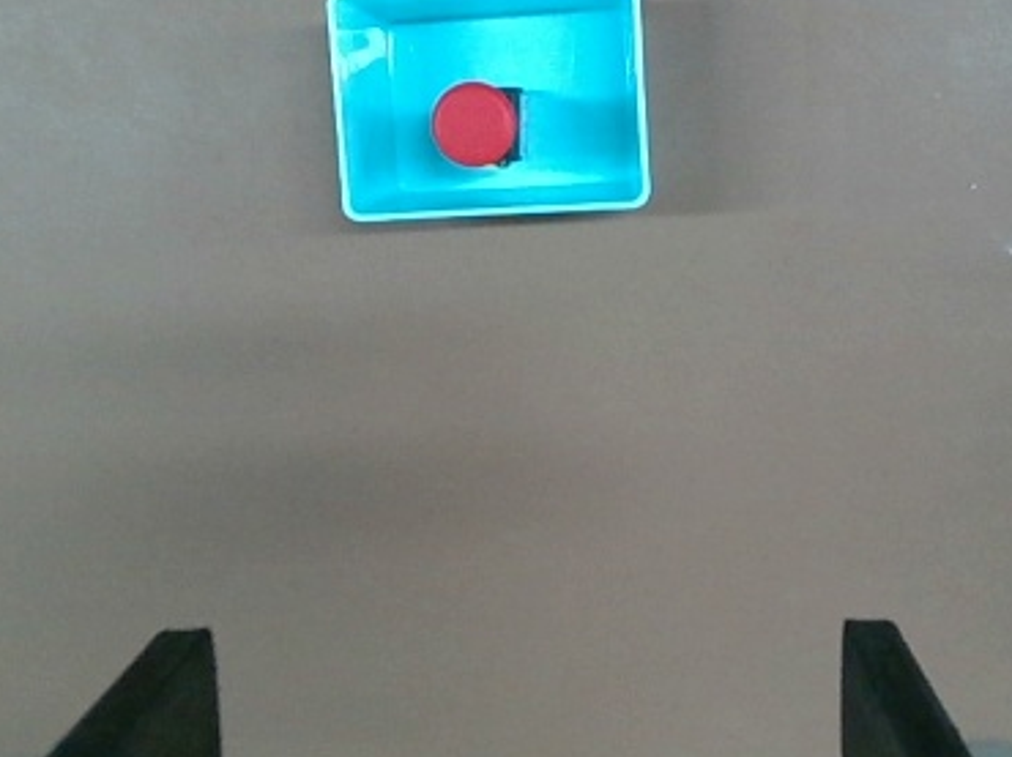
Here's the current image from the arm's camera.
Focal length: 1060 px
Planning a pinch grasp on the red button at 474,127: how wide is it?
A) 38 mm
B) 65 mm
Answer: A) 38 mm
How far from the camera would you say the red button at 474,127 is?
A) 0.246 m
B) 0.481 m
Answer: B) 0.481 m
